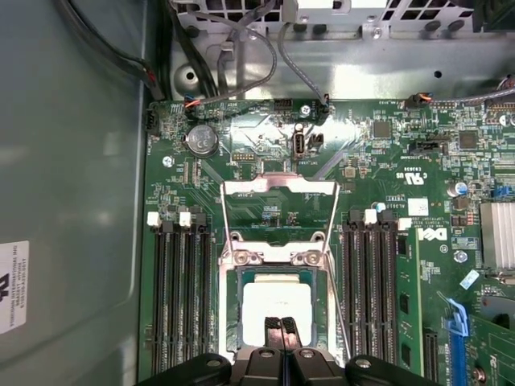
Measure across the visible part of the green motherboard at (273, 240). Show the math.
Physical size ≈ 22.5 cm
Edges: (143, 238), (482, 244)
Apparent size = √((482 - 143)² + (244 - 238)²) = 339 px
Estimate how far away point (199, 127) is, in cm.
21.5
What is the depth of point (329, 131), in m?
0.218
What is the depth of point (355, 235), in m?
0.207
